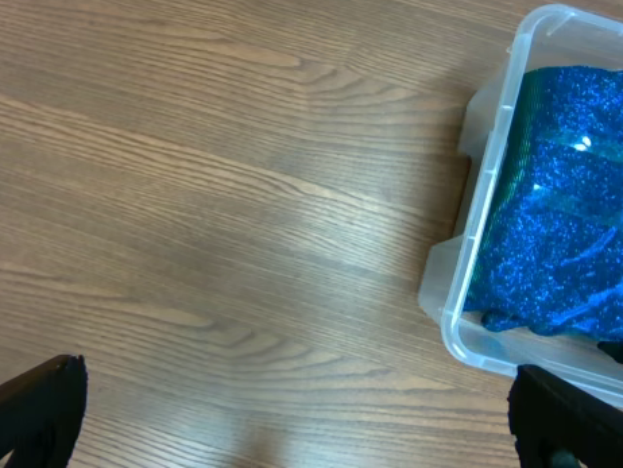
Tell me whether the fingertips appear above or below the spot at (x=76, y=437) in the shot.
Above.
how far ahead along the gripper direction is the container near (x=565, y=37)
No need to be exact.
0.30 m.
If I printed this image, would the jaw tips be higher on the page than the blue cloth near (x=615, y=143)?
No.
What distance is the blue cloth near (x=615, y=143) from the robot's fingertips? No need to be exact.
0.34 m.
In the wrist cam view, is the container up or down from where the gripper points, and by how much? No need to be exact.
Up by 0.06 m.
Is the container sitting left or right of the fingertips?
Right.
